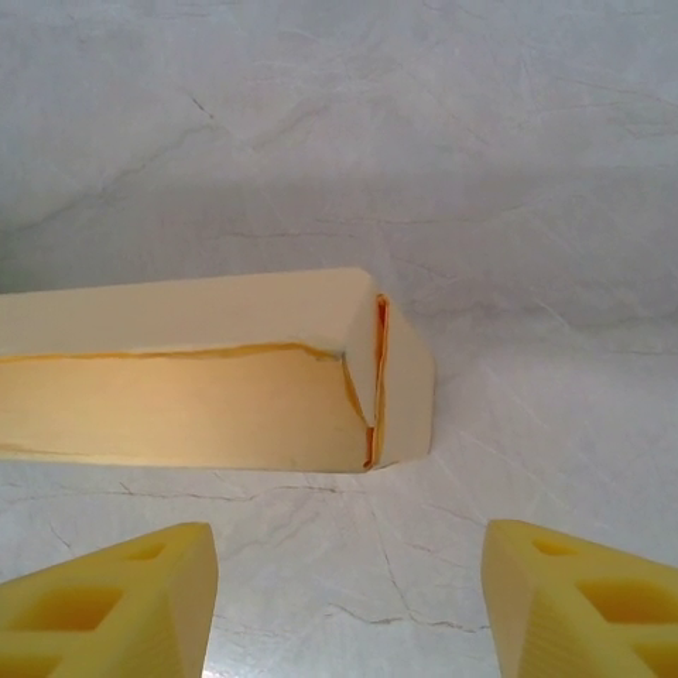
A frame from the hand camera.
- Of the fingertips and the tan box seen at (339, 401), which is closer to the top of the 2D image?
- the tan box seen at (339, 401)
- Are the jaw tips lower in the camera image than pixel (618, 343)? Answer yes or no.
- yes
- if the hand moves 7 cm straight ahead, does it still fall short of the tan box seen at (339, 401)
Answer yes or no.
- no
